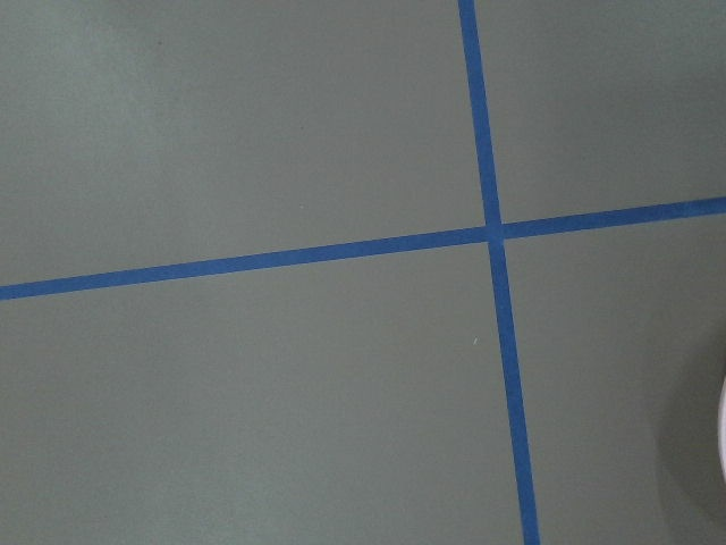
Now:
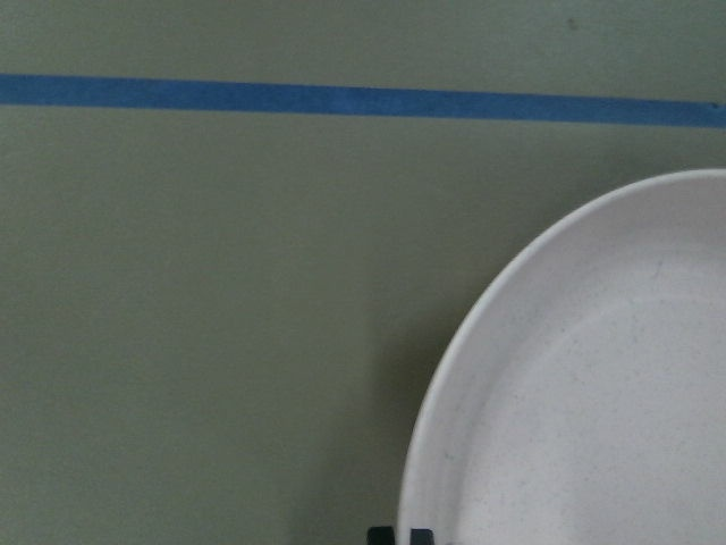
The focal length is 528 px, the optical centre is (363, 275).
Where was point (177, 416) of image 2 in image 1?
[618, 388]
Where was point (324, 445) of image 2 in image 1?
[700, 400]
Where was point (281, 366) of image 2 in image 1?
[671, 359]
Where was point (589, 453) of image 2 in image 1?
out of view
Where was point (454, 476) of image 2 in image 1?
out of view
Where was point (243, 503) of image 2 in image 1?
[658, 432]
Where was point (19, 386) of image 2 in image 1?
[537, 377]
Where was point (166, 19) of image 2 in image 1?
[586, 180]
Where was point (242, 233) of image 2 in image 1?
[641, 290]
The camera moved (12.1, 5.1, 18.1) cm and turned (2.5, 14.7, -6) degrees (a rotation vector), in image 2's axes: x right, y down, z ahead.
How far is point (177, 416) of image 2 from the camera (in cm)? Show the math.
Match in image 1: (618, 388)
Lens distortion: small
Without the rotation = (618, 388) rotated by (-2.5, -14.7, 6) degrees = (455, 420)
Disparity in x = 455 − 177 = 278 px
Pixels from centre = 455 − 363 = 92 px
Depth = (focal length × move right − pixels from centre × move ahead) ÷ disparity = (528 × 12.1 − 92 × 18.1) ÷ 278 = (6388.8 − 1665.2) ÷ 278 = 4723.6 ÷ 278 = 17.0 cm
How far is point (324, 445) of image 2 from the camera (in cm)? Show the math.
Match in image 1: (700, 400)
Lens distortion: small
Without the rotation = (700, 400) rotated by (-2.5, -14.7, 6) degrees = (522, 434)
Disparity in x = 522 − 324 = 198 px
Pixels from centre = 522 − 363 = 159 px
Depth = (focal length × move right − pixels from centre × move ahead) ÷ disparity = (528 × 12.1 − 159 × 18.1) ÷ 198 = (6388.8 − 2877.9) ÷ 198 = 3510.9 ÷ 198 = 17.7 cm
